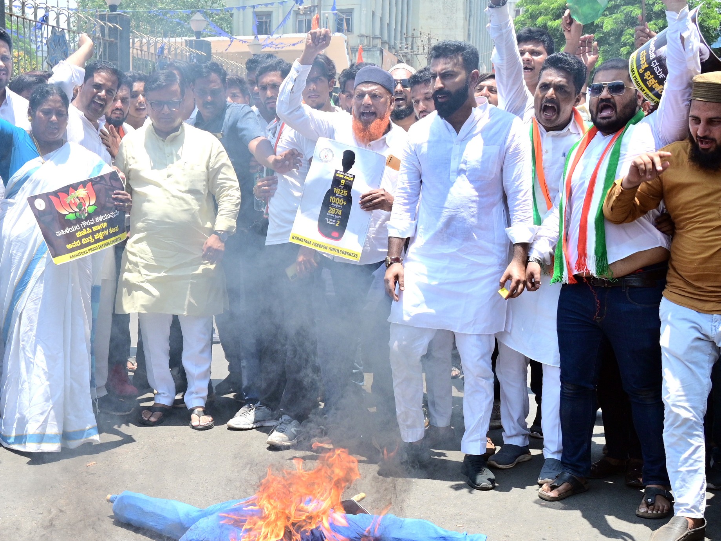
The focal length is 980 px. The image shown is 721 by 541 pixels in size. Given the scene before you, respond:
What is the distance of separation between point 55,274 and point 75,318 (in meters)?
0.30

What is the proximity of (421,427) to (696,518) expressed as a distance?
1.60 meters

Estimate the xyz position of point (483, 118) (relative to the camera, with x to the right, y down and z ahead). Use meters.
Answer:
(0.66, -0.83, 5.51)

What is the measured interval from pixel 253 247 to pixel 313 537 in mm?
3493

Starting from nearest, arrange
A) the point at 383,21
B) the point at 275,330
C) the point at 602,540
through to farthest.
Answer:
the point at 602,540 < the point at 275,330 < the point at 383,21

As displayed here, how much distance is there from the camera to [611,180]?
16.7 ft

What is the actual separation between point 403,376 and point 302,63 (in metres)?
2.05

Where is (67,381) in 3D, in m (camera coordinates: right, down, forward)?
(-1.78, 0.68, 5.75)

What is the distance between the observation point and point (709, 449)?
219 inches

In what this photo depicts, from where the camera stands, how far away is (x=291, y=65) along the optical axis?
23.8ft

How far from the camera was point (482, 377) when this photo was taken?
5507mm

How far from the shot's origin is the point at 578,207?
5.18 meters

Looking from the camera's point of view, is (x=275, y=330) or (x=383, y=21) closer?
(x=275, y=330)

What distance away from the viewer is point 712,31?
84.1 feet

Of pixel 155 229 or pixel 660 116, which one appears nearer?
pixel 660 116

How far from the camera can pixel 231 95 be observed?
1020cm

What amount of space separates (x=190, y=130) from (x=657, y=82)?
2966 mm

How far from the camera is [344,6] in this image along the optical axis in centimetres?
5431

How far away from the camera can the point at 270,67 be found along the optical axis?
8.75 meters

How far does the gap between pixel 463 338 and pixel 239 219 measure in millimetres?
2248

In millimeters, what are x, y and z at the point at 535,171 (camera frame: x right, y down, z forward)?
(948, -542, 5547)

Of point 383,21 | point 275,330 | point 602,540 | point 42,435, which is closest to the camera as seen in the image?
point 602,540
